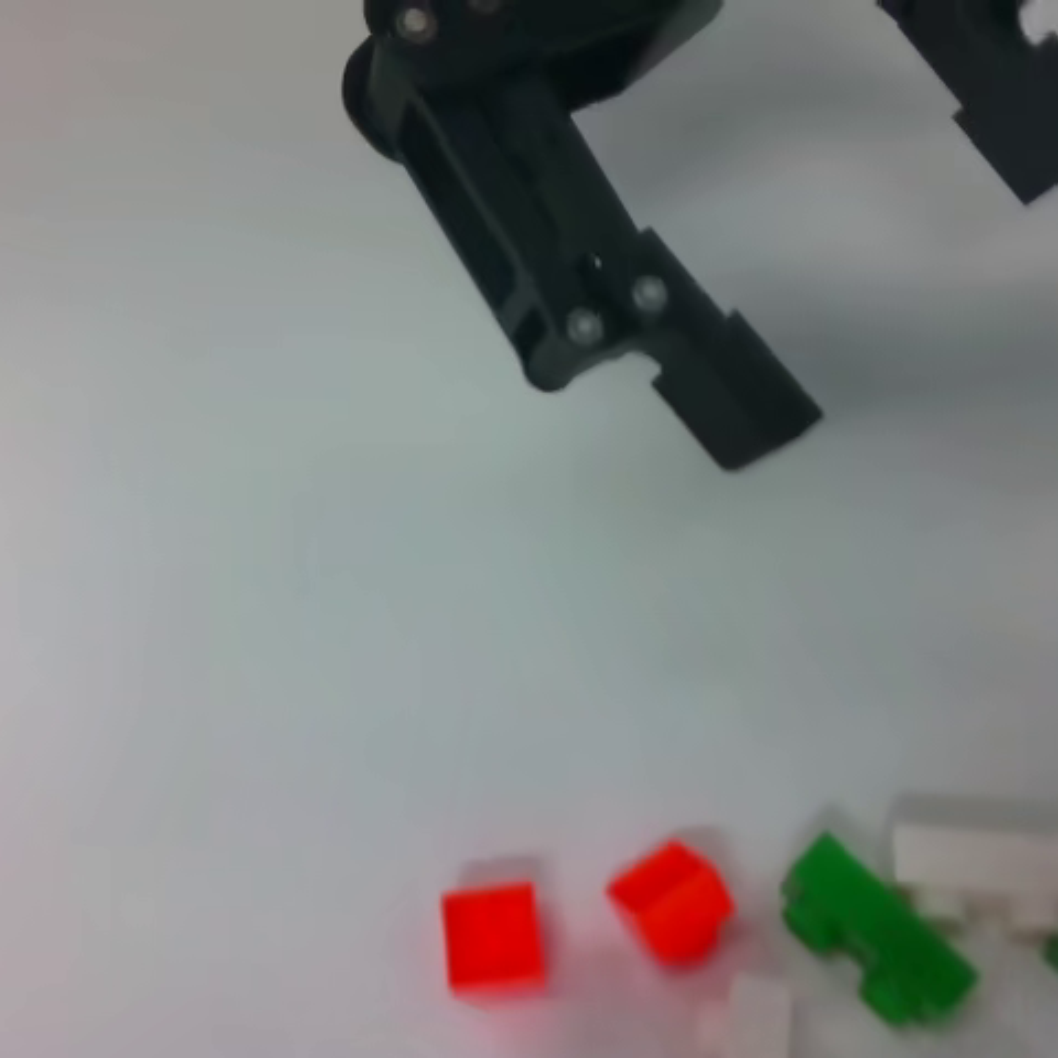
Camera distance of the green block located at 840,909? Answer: about 21.3 cm
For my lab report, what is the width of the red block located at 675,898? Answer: about 1.6 cm
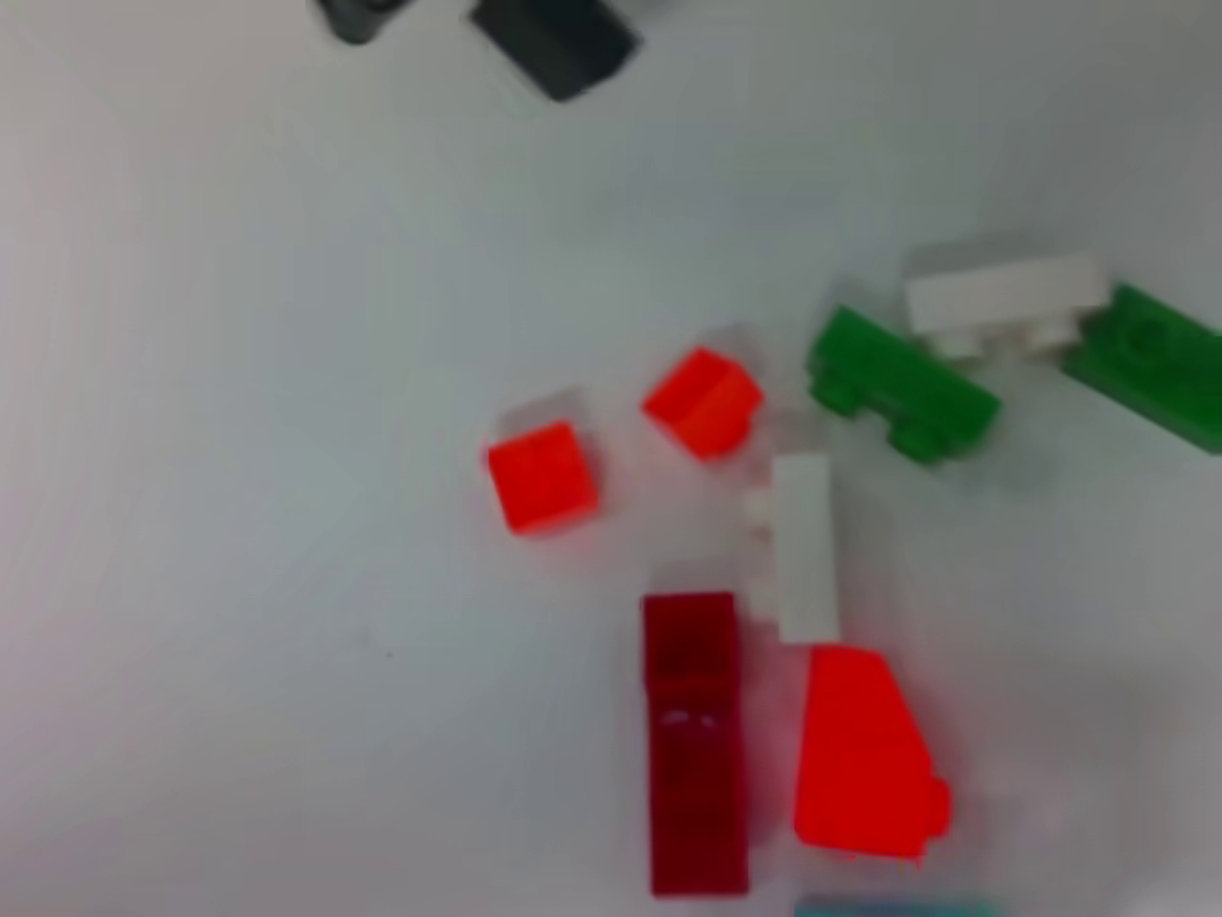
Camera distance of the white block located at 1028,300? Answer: about 19.2 cm
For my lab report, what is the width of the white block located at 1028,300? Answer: about 1.2 cm
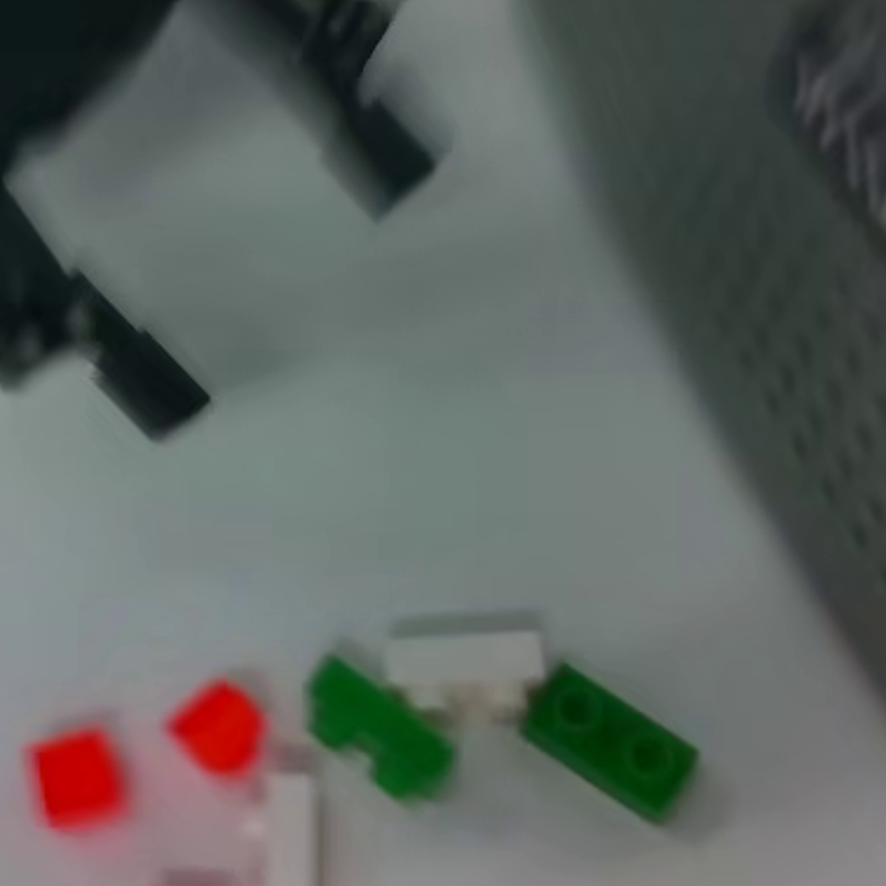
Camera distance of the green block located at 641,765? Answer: about 28.8 cm
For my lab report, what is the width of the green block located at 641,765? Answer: about 1.8 cm
